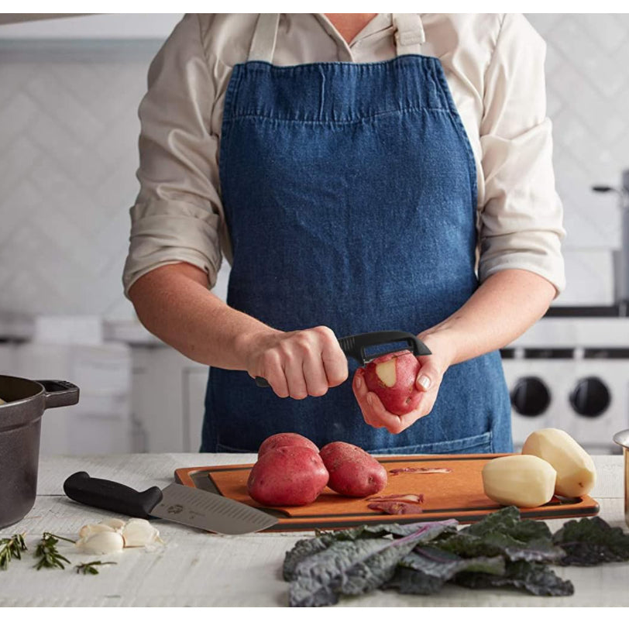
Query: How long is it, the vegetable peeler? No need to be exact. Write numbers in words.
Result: Eighteen centimetres
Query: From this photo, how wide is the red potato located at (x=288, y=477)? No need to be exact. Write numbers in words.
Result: Eight centimetres
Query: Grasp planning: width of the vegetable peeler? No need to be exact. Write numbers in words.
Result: Three centimetres
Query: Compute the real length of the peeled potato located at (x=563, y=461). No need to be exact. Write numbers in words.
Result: Nine centimetres
